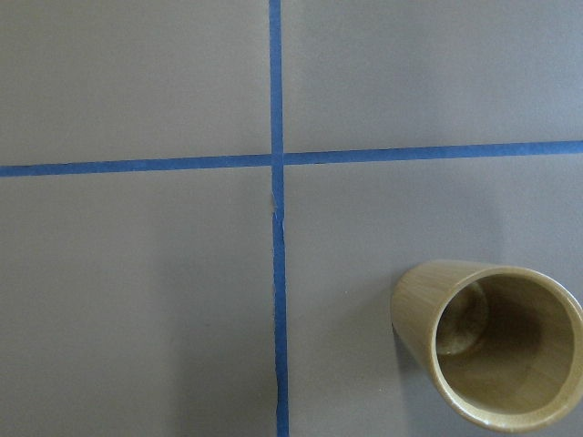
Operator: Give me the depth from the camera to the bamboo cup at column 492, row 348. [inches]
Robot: The camera is separated from the bamboo cup at column 492, row 348 by 12.1 in.
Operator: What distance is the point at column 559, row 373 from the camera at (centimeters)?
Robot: In this image, the depth of the point at column 559, row 373 is roughly 22.3 cm.
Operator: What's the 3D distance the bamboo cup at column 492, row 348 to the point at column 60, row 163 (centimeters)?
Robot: The Euclidean distance from the bamboo cup at column 492, row 348 to the point at column 60, row 163 measures 38.7 cm.
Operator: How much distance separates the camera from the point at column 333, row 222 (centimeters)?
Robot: The camera is separated from the point at column 333, row 222 by 35.5 cm.
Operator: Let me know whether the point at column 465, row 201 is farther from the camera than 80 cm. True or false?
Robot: False.
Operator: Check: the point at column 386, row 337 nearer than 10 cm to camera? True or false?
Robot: False.
